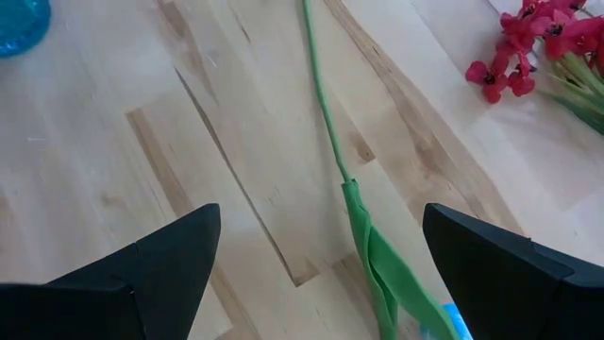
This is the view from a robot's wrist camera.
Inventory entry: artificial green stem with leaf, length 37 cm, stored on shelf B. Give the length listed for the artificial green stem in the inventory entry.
37 cm
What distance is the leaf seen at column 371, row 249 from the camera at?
It's roughly 178 millimetres from the lens.
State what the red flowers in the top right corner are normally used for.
Decoration
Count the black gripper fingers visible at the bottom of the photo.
There are two black gripper fingers.
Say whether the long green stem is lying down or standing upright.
The green stem is lying down on the wooden surface.
